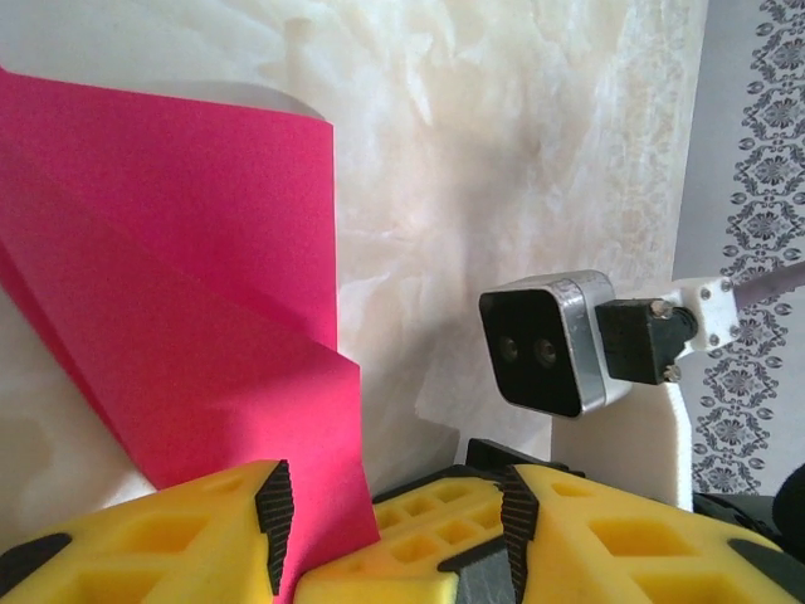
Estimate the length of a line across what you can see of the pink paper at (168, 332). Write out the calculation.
Actual span ≈ 6.4 cm
Edges: (46, 346), (336, 315)
Span in pixels = √((336 - 46)² + (346 - 315)²) = 292 px
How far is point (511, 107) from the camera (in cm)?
19.4
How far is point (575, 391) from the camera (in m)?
0.145
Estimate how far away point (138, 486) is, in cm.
9.6
